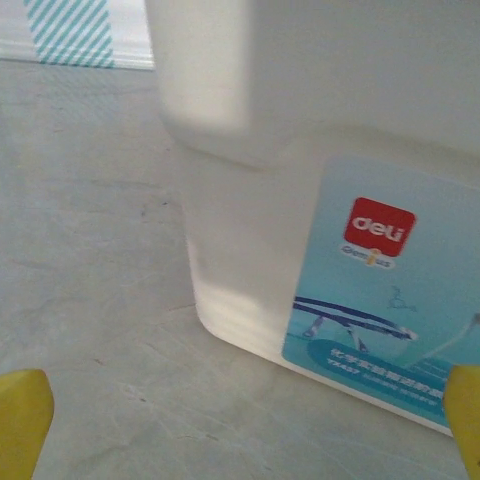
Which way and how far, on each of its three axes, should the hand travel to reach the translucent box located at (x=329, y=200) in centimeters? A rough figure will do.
right by 2 / up by 4 / forward by 3
